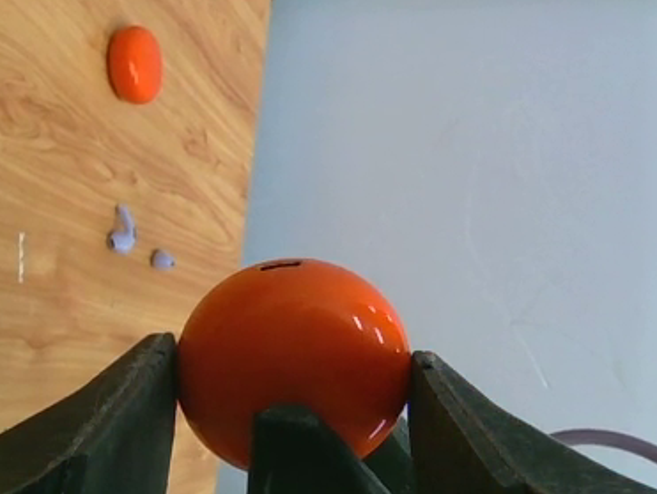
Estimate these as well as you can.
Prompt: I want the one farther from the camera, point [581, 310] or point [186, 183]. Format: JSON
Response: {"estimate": "point [581, 310]"}

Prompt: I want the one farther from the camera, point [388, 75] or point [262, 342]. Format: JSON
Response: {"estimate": "point [388, 75]"}

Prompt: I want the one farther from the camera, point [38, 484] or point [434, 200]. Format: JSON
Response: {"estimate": "point [434, 200]"}

